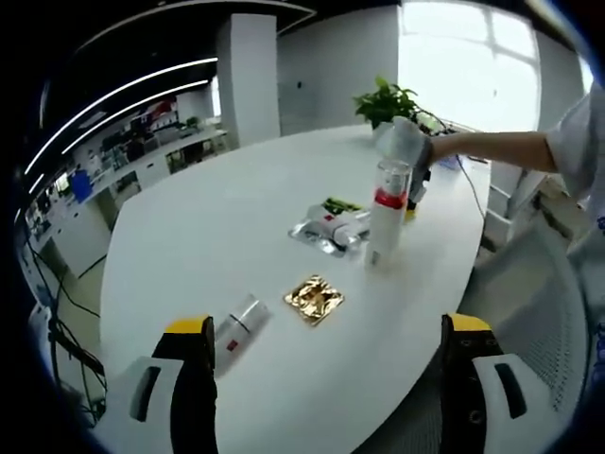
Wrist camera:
I'm wondering how far the gold packet at (315, 299) is from the small white bottle at (238, 333).
Measured point to point, the small white bottle at (238, 333) and the gold packet at (315, 299) are 0.114 m apart.
Can you tell me which is farther away, the small white bottle at (238, 333) or the gold packet at (315, 299)?
Of the small white bottle at (238, 333) and the gold packet at (315, 299), the one with the larger depth is the gold packet.
Looking at this photo, what's the depth of point (350, 308)?
Point (350, 308) sits 0.256 m from the camera.
Looking at this photo, what's the depth of point (205, 153)?
The distance between the camera and point (205, 153) comes out to 2.525 m.
Looking at this photo, what's the depth of point (451, 105)?
Point (451, 105) appears at a camera distance of 1.501 m.
